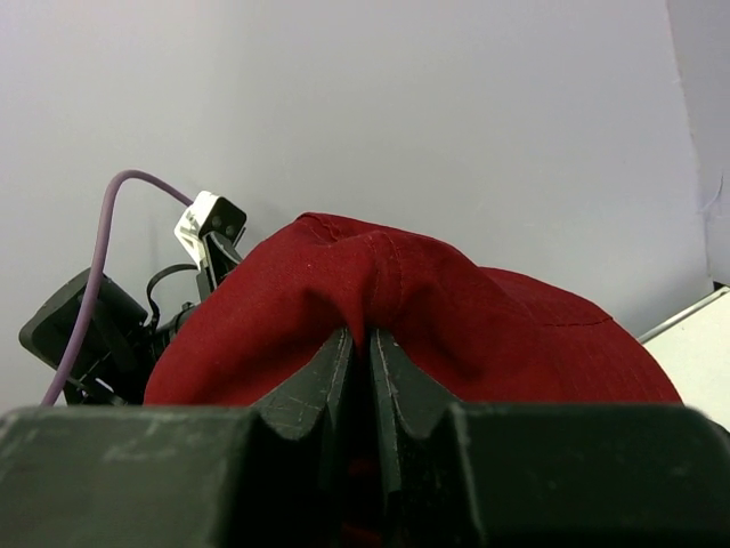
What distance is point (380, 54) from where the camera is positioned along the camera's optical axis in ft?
1.438

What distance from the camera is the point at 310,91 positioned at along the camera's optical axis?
436 millimetres

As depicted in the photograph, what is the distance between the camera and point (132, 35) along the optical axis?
382mm

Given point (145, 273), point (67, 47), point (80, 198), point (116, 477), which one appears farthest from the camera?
point (145, 273)

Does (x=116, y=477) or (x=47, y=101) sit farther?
(x=47, y=101)

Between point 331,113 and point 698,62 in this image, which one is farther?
point 698,62

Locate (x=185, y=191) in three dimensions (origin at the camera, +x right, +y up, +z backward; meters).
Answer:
(-0.178, 0.081, -0.448)

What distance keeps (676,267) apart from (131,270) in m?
0.732

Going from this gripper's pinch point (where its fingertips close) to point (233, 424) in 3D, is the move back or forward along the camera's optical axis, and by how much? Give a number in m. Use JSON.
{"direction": "back", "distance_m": 0.112}

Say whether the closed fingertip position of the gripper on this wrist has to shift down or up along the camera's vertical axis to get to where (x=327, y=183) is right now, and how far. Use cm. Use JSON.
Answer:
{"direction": "up", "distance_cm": 11.4}

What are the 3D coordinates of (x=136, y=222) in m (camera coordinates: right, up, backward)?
(-0.228, 0.051, -0.450)

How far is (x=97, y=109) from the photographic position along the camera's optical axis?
400mm

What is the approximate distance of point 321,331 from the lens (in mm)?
144

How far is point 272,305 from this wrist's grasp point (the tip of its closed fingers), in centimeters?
2.9

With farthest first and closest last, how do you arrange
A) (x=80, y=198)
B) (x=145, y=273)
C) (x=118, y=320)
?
(x=145, y=273)
(x=80, y=198)
(x=118, y=320)

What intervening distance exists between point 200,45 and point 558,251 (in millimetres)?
484

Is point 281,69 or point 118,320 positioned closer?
point 118,320

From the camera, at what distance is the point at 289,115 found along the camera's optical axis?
17.36 inches

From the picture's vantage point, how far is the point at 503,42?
46.3cm

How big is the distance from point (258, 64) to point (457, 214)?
0.272 m

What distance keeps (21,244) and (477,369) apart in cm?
47.0

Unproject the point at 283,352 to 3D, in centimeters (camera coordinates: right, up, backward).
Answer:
(-2.7, -2.7, -15.1)

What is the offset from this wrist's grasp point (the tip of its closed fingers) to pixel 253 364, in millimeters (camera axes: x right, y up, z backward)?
(-34, -13, -5)

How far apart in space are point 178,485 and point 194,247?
1.179 ft

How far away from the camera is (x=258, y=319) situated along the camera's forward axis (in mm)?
153

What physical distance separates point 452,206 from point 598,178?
19.6 cm

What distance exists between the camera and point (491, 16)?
449mm
